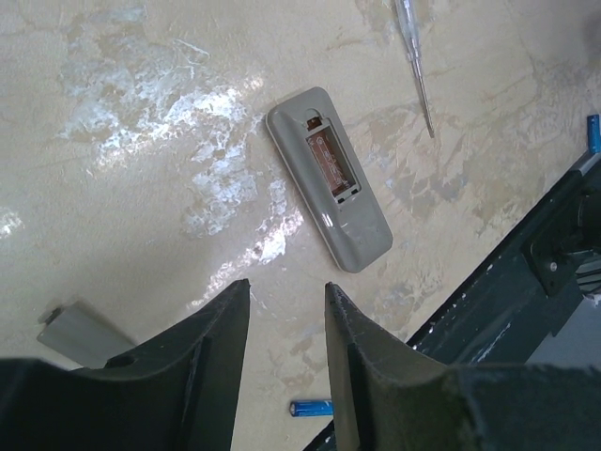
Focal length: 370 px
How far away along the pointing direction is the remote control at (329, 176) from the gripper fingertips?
About 11.5 cm
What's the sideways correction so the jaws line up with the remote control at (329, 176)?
2.5 cm to the right
